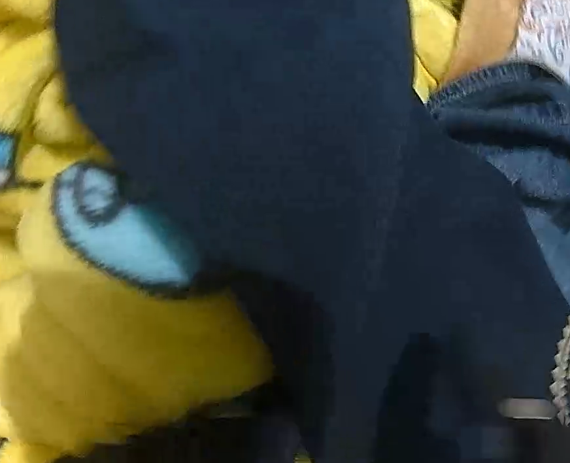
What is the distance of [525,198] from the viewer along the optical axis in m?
0.155

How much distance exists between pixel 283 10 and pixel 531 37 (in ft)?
0.601

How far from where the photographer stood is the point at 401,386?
11.3 cm

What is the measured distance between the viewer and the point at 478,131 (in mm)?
152

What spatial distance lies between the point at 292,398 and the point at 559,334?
0.134 meters

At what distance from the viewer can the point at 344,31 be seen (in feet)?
0.272

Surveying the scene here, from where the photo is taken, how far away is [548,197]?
150mm

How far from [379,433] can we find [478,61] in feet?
0.591

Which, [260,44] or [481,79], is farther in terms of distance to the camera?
[481,79]

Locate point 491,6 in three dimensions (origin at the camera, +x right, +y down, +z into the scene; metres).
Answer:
(0.111, -0.132, 0.181)

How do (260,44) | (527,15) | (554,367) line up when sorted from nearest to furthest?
1. (260,44)
2. (554,367)
3. (527,15)

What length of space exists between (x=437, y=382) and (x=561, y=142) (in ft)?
0.390

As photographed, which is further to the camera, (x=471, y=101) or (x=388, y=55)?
(x=471, y=101)

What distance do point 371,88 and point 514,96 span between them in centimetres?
11.1

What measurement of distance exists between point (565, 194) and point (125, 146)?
17.3cm

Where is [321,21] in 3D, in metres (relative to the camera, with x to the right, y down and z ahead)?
(0.006, -0.047, 0.082)

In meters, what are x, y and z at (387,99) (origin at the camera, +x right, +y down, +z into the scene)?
(0.023, -0.031, 0.088)

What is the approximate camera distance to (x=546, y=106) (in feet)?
0.474

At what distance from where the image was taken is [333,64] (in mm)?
81

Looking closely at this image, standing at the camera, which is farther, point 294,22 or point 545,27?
point 545,27

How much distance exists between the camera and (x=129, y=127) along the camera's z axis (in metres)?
0.074

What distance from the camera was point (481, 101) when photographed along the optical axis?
0.520ft

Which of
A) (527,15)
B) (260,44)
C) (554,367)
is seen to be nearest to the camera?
(260,44)
